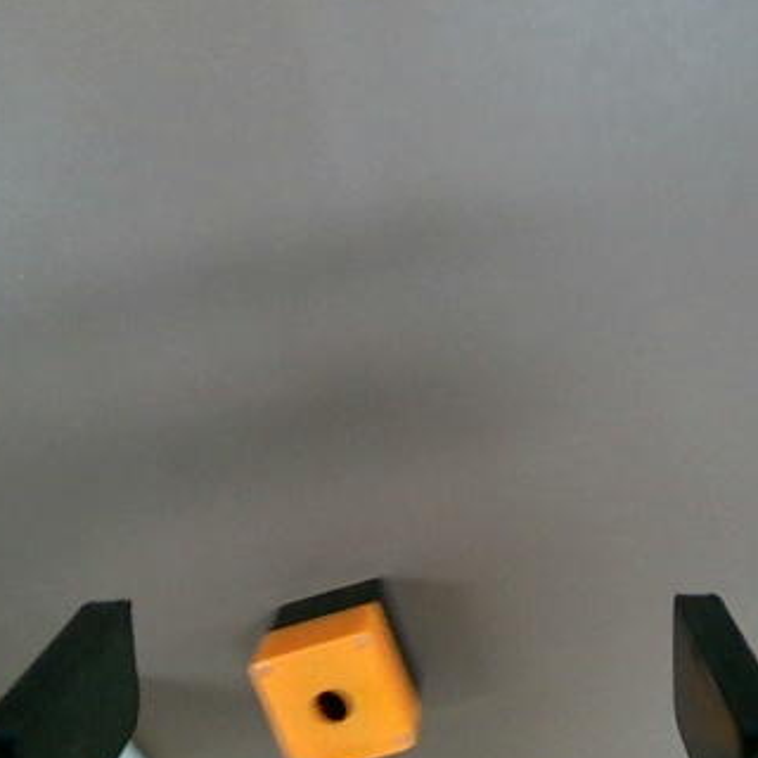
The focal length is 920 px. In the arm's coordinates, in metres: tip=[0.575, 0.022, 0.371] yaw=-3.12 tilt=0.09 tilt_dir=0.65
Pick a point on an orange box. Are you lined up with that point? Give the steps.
Orange box: at (330, 671)
Going straight down, the gripper lands at: (486, 272)
Error right in the image ~ -0.089 m
Error up in the image ~ -0.219 m
Image right, in the arm's axes = (cos(yaw), sin(yaw)) = (cos(-3.12), sin(-3.12)) = (-1.000, -0.022)
Image up, in the arm's axes = (-sin(yaw), cos(yaw)) = (0.022, -1.000)
Move = error right * image right + error up * image up = -0.089 * (-1.000, -0.022) + (-0.219) * (0.022, -1.000) = (0.084, 0.221) m
Goal = tip + move = (0.575, 0.022) + (0.084, 0.221) = (0.659, 0.243) m
Length of the move = sqrt(0.084**2 + 0.221**2) = 0.236 m
Lined up (within 0.02 m)? 0.236 >= 0.02, so no
